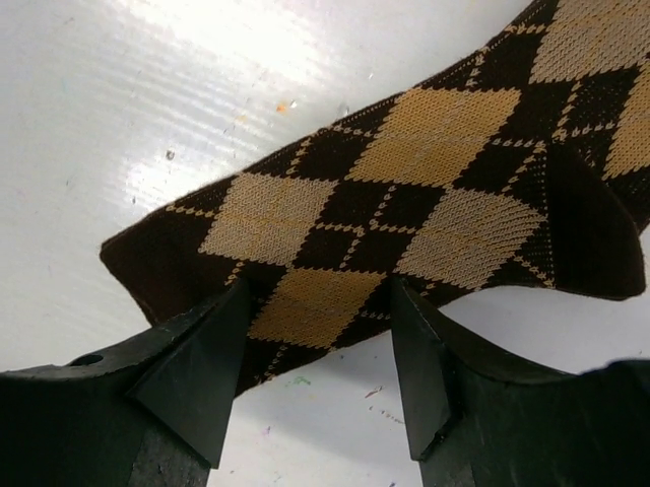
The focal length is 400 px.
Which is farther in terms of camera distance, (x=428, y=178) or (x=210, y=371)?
(x=428, y=178)

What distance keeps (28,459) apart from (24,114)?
0.137 metres

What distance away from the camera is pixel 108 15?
5.06 inches

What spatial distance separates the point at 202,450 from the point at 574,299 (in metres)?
0.139

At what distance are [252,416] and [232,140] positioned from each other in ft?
0.381

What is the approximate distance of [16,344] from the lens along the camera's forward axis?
6.53 inches

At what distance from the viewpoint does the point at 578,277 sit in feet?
0.460

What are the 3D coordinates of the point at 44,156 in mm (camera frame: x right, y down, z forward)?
(-104, -31, 143)

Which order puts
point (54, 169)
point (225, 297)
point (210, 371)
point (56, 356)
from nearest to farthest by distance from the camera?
point (210, 371), point (225, 297), point (54, 169), point (56, 356)

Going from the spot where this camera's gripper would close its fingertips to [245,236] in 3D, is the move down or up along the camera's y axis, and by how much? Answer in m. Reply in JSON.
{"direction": "up", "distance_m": 0.020}

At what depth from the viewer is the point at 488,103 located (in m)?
0.126

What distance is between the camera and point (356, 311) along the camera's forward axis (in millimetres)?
150

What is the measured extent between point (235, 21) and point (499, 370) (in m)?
0.126

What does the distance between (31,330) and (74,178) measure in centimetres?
7.0

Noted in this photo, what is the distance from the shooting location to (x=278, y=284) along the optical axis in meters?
0.146

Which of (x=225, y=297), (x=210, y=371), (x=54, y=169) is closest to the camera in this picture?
(x=210, y=371)

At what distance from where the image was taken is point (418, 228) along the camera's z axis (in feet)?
0.455

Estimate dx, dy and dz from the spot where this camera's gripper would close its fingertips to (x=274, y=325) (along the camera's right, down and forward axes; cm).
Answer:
(-1.7, 1.4, 0.3)

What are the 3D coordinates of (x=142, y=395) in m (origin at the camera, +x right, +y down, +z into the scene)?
(-0.031, 0.025, 0.065)

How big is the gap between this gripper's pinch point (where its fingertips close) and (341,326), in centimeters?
1.7

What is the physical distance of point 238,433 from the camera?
0.575 feet

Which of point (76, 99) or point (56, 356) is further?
point (56, 356)

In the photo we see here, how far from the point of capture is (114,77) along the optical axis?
0.134 m

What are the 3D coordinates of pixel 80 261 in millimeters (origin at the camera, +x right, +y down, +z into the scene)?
(-98, 8, 154)

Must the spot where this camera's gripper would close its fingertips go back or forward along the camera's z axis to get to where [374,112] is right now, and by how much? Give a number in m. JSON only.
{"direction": "back", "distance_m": 0.020}

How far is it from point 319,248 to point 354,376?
0.197 feet

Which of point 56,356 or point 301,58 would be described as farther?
point 56,356
